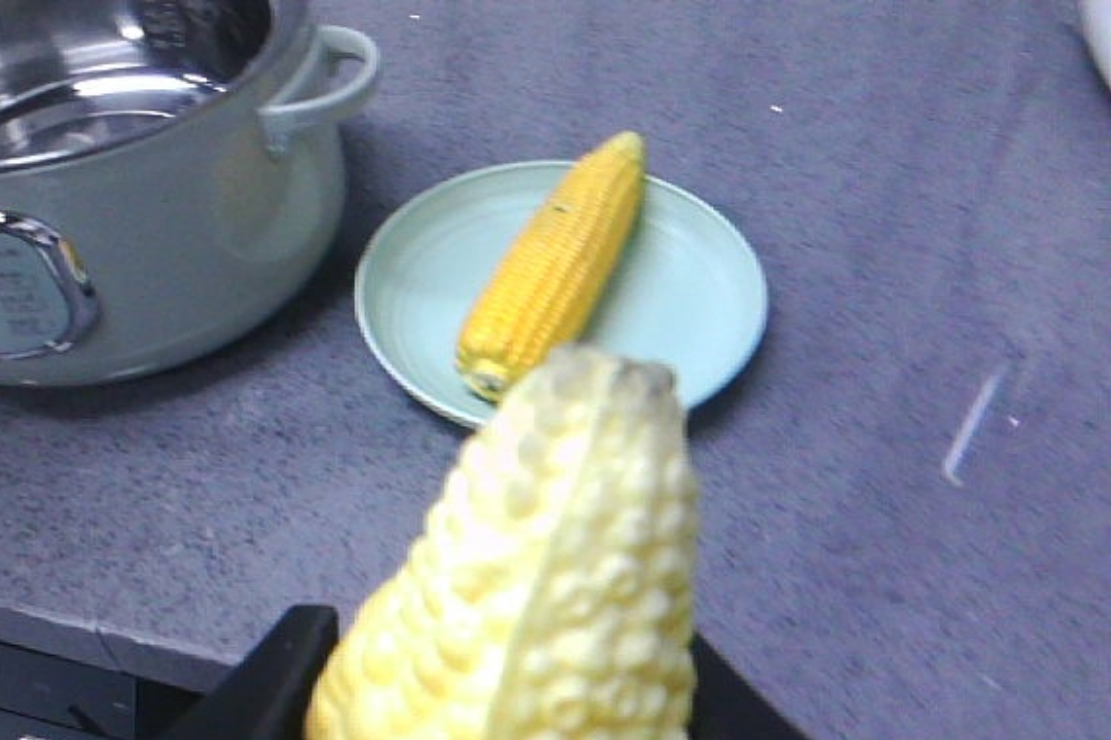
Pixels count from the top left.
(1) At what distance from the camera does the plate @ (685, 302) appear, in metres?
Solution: 0.482
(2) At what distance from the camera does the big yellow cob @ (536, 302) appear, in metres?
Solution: 0.451
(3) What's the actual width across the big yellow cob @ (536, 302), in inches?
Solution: 2.0
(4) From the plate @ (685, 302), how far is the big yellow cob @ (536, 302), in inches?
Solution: 3.2
